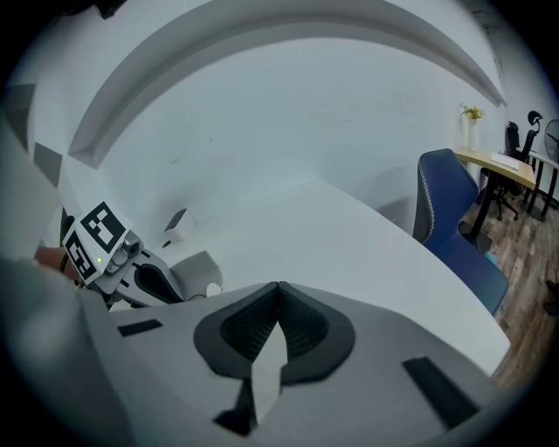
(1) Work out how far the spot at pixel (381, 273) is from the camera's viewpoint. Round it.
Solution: Around 5 in.
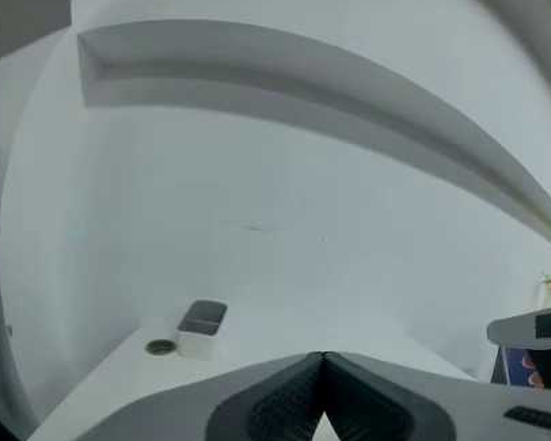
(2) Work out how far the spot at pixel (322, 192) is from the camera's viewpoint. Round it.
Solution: Around 21 in.
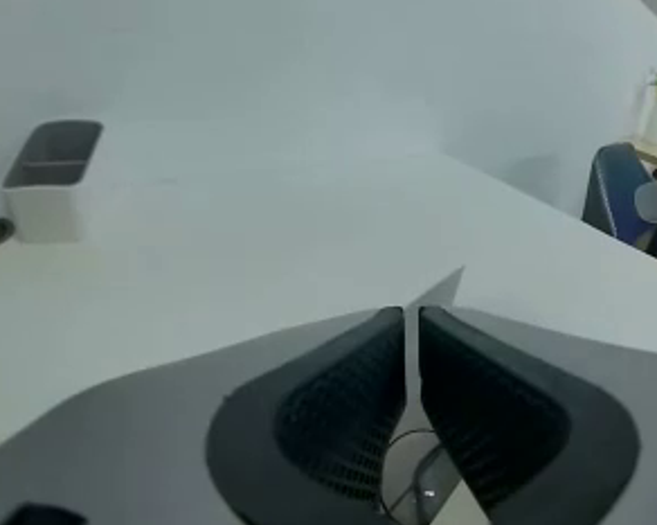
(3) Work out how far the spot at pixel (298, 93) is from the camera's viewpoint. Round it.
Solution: Around 18 in.
